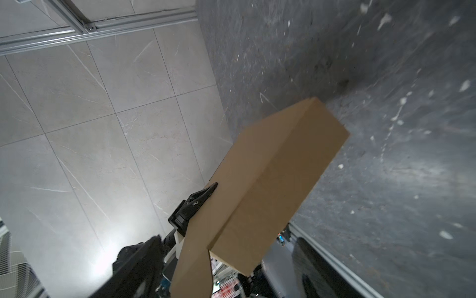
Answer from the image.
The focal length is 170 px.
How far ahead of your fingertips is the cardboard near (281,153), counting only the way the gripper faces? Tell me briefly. Approximately 0.073 m.
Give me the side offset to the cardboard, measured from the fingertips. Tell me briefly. Roughly 0.047 m to the right for the cardboard.
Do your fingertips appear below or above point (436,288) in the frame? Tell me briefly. In the frame, the fingertips are above point (436,288).
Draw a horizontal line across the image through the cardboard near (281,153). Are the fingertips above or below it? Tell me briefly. In the image, the fingertips are below the cardboard near (281,153).
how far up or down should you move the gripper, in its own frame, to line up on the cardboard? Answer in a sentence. I'd say 0.017 m up.
